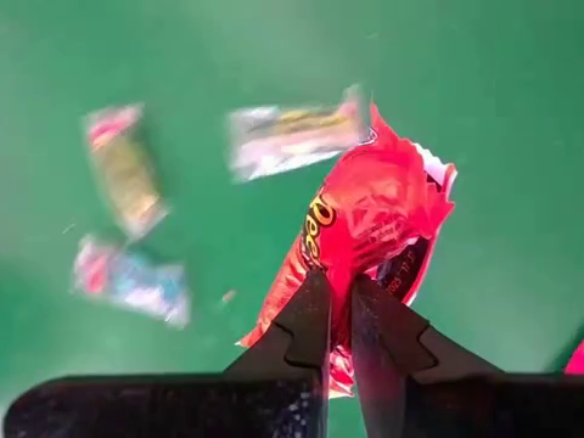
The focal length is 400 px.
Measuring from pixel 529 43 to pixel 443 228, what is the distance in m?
0.104

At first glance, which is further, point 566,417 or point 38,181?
point 38,181

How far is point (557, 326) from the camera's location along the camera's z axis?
0.717 ft

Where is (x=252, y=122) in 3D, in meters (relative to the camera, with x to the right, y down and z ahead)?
(-0.021, -0.053, 0.216)

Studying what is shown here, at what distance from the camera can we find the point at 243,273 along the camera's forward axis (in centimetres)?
23.1

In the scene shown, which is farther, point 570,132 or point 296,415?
point 570,132

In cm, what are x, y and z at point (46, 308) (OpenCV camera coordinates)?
(-15.2, 5.6, 24.7)

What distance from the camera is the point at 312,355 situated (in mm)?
63

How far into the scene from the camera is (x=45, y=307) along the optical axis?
0.811ft

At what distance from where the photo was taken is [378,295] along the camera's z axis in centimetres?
8.9

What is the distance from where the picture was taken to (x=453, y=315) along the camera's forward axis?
0.733ft

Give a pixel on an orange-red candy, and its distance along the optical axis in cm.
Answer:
(368,231), 9.8 cm

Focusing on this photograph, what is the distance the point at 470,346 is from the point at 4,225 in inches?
11.30

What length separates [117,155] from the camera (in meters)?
0.225

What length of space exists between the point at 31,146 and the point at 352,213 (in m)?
0.217

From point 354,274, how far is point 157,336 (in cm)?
18.3

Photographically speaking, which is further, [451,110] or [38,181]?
[38,181]

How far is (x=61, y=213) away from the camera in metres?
0.236
